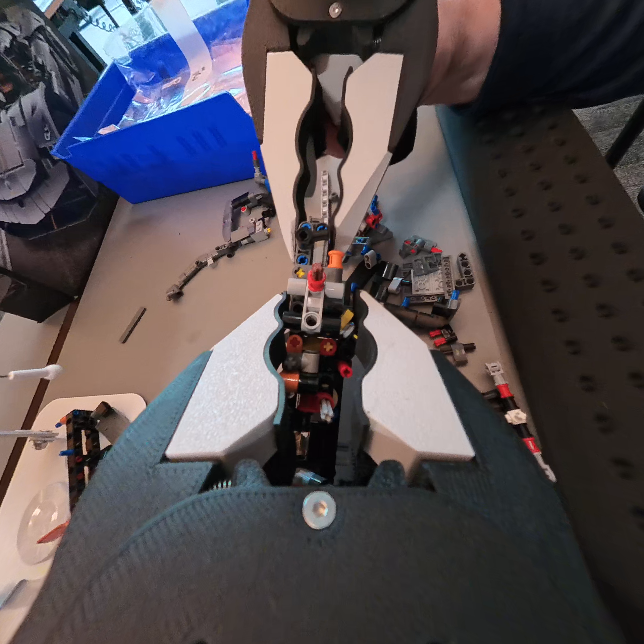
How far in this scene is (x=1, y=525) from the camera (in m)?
0.271

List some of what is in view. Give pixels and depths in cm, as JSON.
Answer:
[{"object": "blue bin", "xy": [157, 146], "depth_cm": 32.6}, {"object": "black perforated mat", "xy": [557, 278], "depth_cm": 18.3}, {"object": "grey sub-assembly", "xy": [244, 223], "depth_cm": 33.6}]

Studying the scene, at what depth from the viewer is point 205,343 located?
0.284m

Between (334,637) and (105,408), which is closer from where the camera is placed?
(334,637)

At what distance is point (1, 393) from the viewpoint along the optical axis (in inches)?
14.20

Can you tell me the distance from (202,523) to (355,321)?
0.095 m

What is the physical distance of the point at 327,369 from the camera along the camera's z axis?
0.123 metres

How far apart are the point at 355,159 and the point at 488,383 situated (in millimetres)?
170

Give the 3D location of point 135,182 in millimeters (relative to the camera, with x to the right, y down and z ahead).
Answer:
(-269, -201, 389)

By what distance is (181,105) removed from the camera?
1.219 feet

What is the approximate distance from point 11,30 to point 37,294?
0.343 metres

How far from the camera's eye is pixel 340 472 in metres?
0.193

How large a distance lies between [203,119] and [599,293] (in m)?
0.378

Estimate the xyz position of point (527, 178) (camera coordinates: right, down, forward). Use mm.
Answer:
(166, -116, 218)

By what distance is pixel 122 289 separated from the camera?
0.364 m

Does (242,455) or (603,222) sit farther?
(603,222)

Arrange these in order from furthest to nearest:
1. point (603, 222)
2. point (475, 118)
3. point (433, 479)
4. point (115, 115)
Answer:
point (115, 115)
point (475, 118)
point (603, 222)
point (433, 479)

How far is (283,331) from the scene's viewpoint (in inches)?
4.17
